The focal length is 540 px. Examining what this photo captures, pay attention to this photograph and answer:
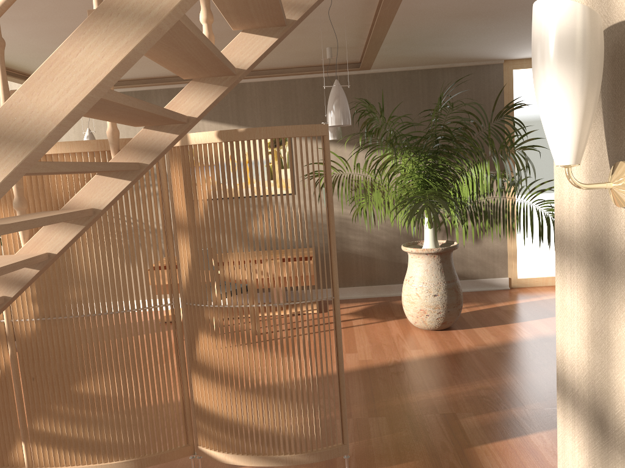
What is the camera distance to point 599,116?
1.01 meters

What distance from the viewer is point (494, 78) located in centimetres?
558

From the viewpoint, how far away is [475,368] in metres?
3.73

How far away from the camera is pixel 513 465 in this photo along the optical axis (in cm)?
255

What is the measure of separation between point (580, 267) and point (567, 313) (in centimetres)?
13

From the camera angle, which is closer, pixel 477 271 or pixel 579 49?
pixel 579 49

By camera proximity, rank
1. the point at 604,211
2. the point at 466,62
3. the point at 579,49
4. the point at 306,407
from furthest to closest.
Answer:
the point at 466,62, the point at 306,407, the point at 604,211, the point at 579,49

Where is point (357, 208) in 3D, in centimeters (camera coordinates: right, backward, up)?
(46, -551, 26)

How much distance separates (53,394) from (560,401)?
218cm

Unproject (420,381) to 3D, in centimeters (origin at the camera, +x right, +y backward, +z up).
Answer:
(72, -358, -98)

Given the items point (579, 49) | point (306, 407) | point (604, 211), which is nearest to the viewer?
point (579, 49)

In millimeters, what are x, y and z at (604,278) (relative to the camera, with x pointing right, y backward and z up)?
(553, -1025, -85)

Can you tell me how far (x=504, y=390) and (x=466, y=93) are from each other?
334 cm

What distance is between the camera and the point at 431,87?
18.4 feet

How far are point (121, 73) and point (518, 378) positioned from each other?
10.4 feet

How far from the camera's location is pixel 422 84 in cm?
561

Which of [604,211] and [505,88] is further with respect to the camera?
[505,88]

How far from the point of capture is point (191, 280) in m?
2.51

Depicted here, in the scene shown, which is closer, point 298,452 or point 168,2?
point 168,2

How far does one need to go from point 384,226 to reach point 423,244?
3.34ft

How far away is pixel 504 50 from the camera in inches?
197

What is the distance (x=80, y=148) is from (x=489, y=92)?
445 centimetres

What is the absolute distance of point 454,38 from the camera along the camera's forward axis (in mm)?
4343
